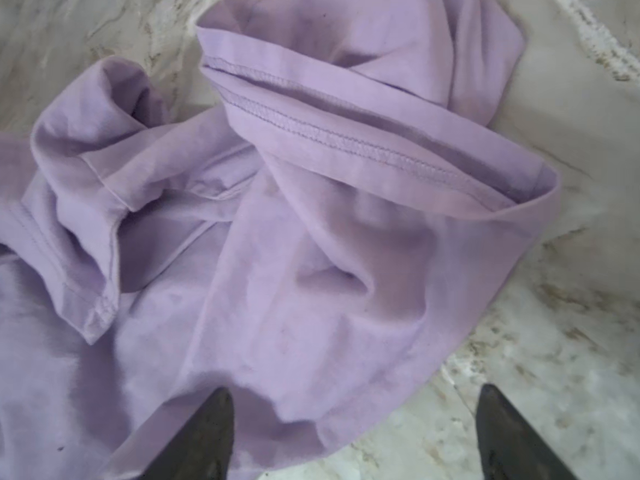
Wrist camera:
If x-coordinates increased from the right edge toward the left edge, would the stitched hem @ (348, 142) have a lower x-coordinate than the sleeve @ (89, 188)?
[A] no
[B] yes
[B]
If a tool sweeps the sleeve @ (89, 188) rightward in the camera image, does the sleeve @ (89, 188) get closer to the stitched hem @ (348, 142)?
[A] yes
[B] no
[A]
